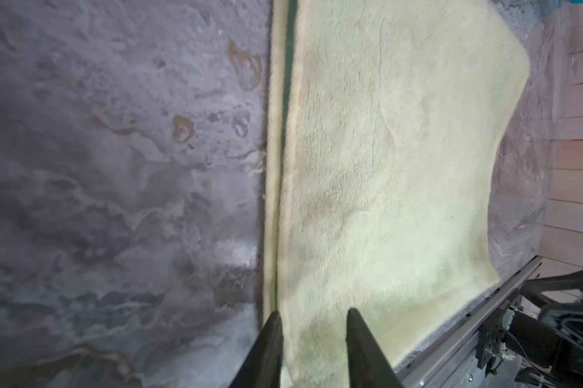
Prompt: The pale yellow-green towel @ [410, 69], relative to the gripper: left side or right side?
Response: right

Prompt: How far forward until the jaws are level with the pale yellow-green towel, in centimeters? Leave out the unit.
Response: 9.0

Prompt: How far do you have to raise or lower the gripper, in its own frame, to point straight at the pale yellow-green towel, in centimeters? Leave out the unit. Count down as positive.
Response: -9.0

